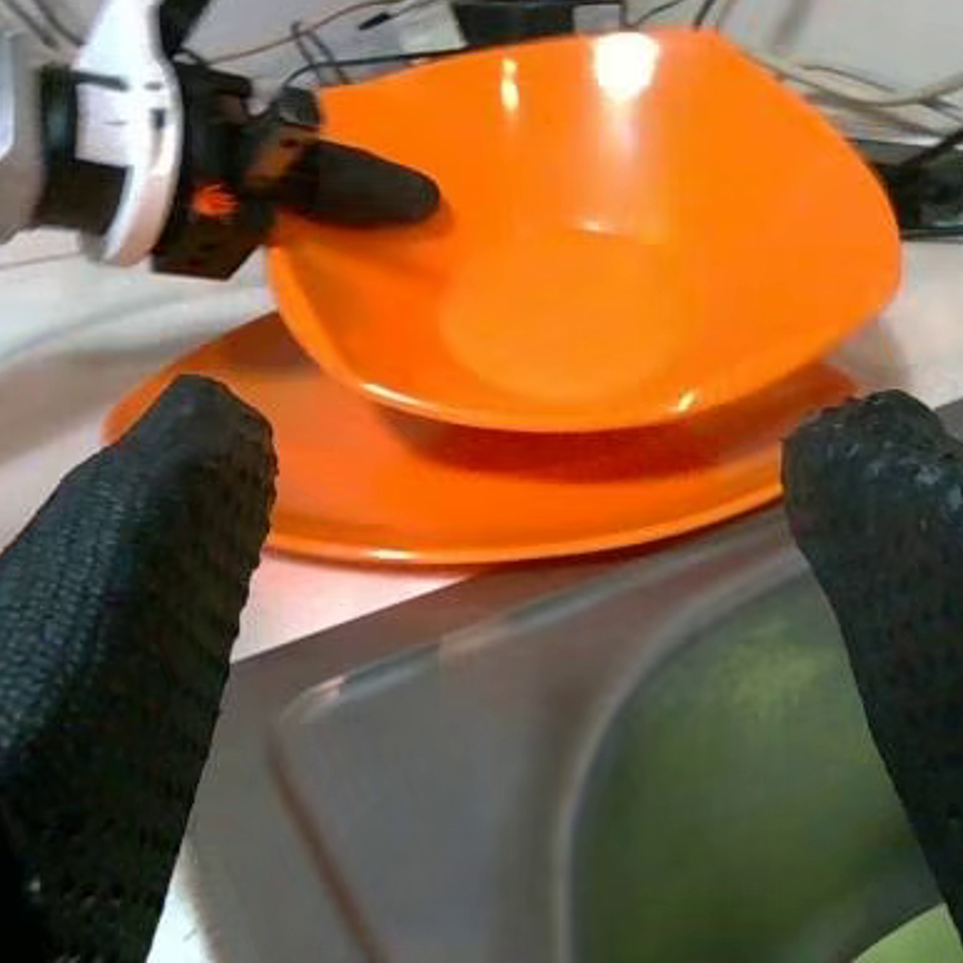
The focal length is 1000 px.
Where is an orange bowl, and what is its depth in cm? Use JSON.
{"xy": [659, 238], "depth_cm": 36.7}
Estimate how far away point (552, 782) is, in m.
0.197
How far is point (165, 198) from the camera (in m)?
0.291
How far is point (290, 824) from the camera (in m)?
0.182
